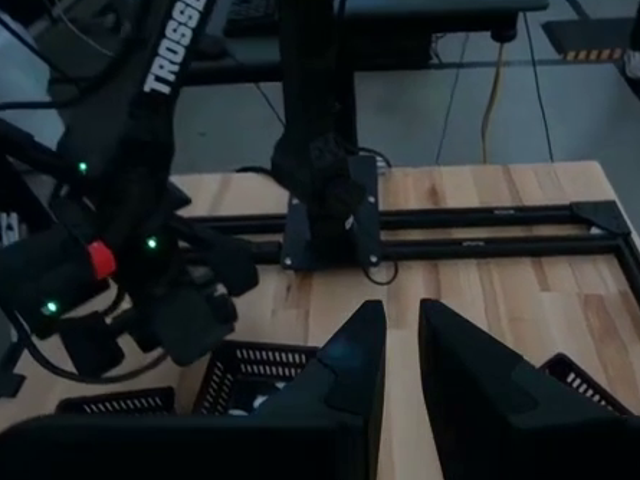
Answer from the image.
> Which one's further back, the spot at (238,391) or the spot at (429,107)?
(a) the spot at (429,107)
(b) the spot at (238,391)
(a) the spot at (429,107)
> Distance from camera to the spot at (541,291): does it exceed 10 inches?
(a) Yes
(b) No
(a) Yes
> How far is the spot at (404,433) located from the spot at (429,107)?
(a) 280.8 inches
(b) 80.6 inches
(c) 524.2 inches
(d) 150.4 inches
(b) 80.6 inches
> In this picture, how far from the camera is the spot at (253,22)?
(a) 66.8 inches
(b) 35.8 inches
(b) 35.8 inches
